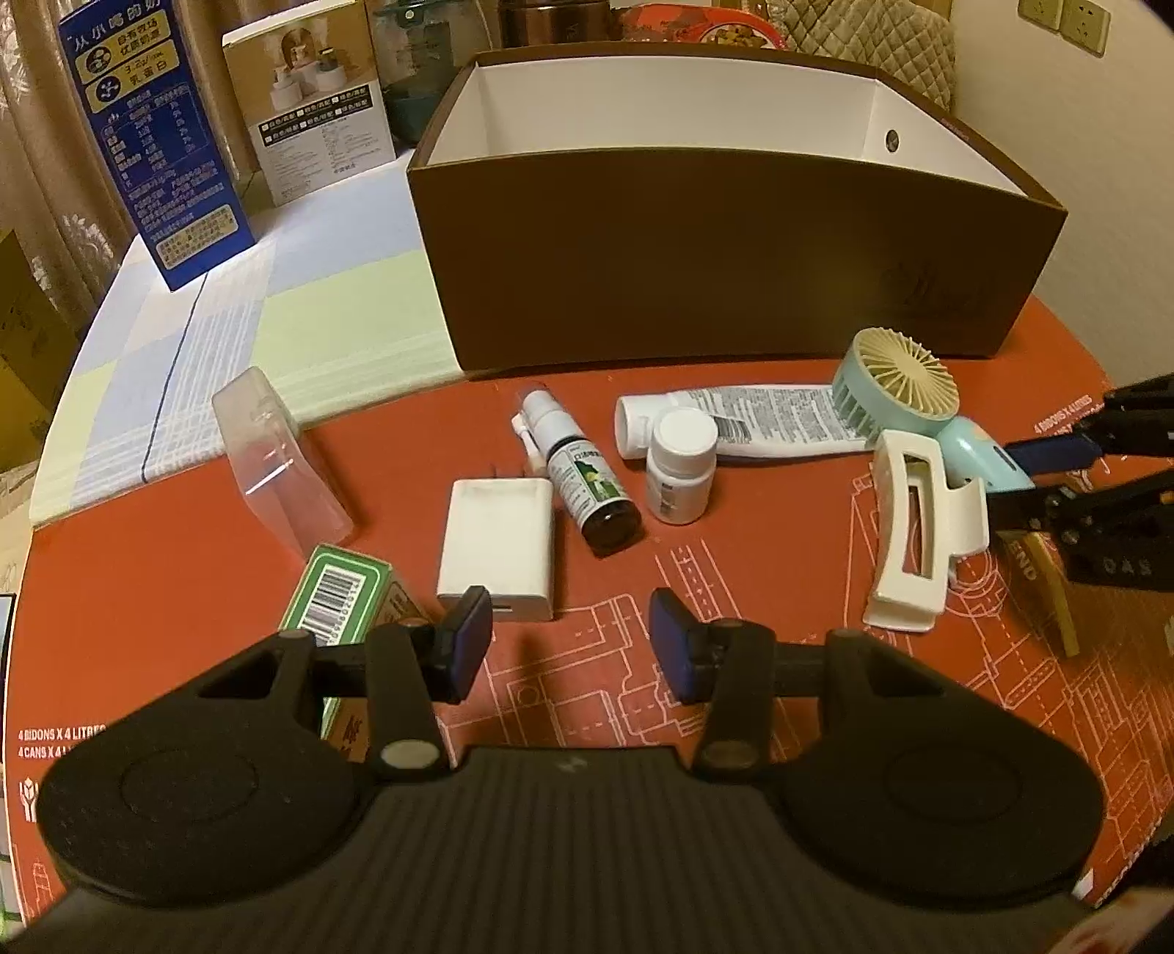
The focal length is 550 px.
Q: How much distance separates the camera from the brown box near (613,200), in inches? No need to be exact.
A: around 8 inches
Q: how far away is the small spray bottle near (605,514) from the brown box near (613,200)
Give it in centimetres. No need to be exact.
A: around 13 centimetres
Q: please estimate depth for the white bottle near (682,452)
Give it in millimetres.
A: around 193 millimetres
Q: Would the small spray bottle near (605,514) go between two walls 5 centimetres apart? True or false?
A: true
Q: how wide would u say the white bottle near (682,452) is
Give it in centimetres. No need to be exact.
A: around 3 centimetres
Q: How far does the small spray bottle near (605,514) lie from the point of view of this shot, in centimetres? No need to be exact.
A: around 21 centimetres
